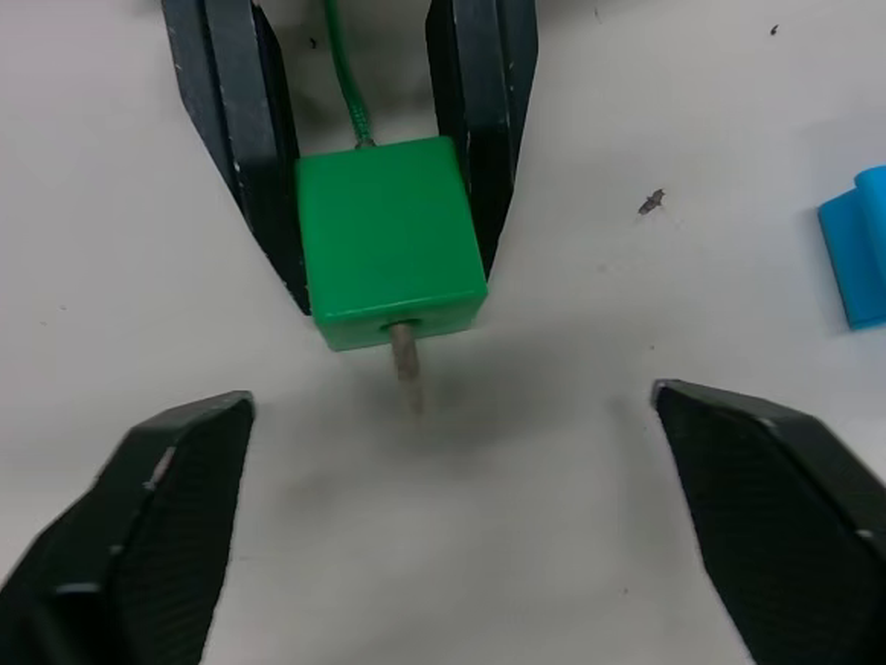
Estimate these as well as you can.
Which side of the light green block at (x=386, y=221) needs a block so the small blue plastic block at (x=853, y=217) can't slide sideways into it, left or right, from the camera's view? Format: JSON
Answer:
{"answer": "right"}
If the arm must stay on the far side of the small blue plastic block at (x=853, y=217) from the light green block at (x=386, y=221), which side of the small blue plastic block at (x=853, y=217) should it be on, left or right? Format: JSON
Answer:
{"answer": "right"}
